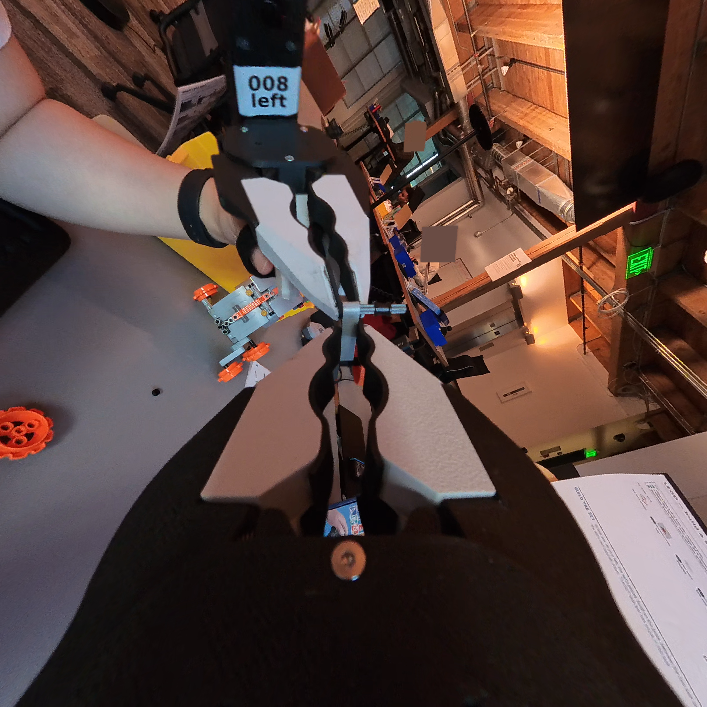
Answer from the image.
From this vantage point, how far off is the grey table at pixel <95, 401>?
28.5 centimeters.

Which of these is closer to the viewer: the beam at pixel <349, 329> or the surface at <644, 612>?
The beam at pixel <349, 329>.

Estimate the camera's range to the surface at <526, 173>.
439.4 centimeters.

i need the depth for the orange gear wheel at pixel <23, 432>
22.8 centimeters.

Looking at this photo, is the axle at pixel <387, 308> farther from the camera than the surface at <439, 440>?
Yes.

